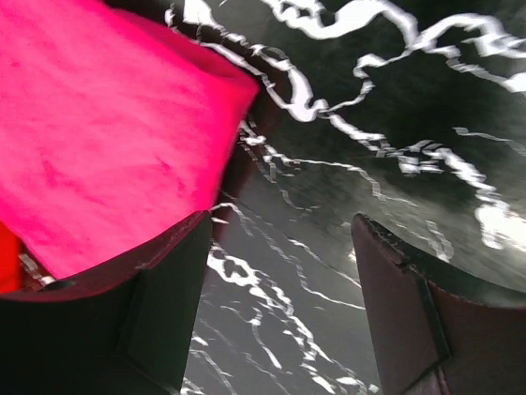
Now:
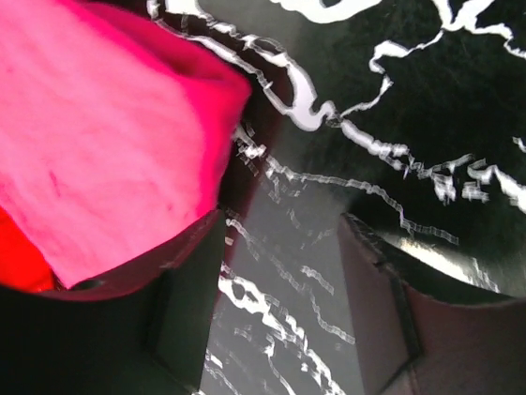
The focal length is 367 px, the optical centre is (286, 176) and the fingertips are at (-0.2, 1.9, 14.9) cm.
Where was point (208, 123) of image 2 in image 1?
[222, 113]
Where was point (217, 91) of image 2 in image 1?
[233, 87]
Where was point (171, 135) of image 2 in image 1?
[190, 122]
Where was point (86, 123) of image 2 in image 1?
[98, 114]
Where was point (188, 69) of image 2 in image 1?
[208, 68]
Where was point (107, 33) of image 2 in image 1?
[134, 33]
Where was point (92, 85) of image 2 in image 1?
[112, 79]
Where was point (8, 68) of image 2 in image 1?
[14, 62]
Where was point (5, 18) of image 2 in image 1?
[18, 16]
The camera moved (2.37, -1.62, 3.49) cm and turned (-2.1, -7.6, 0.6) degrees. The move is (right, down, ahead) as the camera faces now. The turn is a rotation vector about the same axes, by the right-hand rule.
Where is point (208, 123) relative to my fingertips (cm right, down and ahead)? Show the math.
In image 1: (222, 113)
Lens distortion: small
Corrected for the turn = (222, 113) rotated by (2.1, 7.6, -0.6) degrees = (270, 100)
Parallax in x = 270 - 208 = 62 px
Pixels from centre = 270 - 286 = -16 px
Depth = (focal length * move right - pixels from centre * move ahead) / parallax = (367 * 2.37 - (-16) * 3.49) / 62 = (869.79 - (-55.84)) / 62 = 925.63 / 62 = 14.9 cm
Right of the camera = (x - centre x) * depth / focal length = (208 - 286) * 14.9 / 367 = -3.2 cm
Down from the camera = (y - centre y) * depth / focal length = (123 - 176) * 14.9 / 367 = -2.2 cm
Offset = (right, down, depth) - fingertips = (-3.2, -2.2, 14.9) - (-0.2, 1.9, 14.9) = (-3.0, -4.1, 0.0) cm
If I closed now, would that point be between the fingertips? no
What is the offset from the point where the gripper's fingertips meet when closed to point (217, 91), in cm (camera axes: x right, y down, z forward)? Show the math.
In image 1: (233, 87)
Lens distortion: small
Corrected for the turn = (233, 87) rotated by (2.1, 7.6, -0.6) degrees = (281, 74)
Parallax in x = 281 - 217 = 64 px
Pixels from centre = 281 - 286 = -5 px
Depth = (focal length * move right - pixels from centre * move ahead) / parallax = (367 * 2.37 - (-5) * 3.49) / 64 = (869.79 - (-17.45)) / 64 = 887.24 / 64 = 13.9 cm
Right of the camera = (x - centre x) * depth / focal length = (217 - 286) * 13.9 / 367 = -2.6 cm
Down from the camera = (y - centre y) * depth / focal length = (91 - 176) * 13.9 / 367 = -3.2 cm
Offset = (right, down, depth) - fingertips = (-2.6, -3.2, 13.9) - (-0.2, 1.9, 14.9) = (-2.4, -5.1, -1.0) cm
If I closed now, would that point be between the fingertips? no
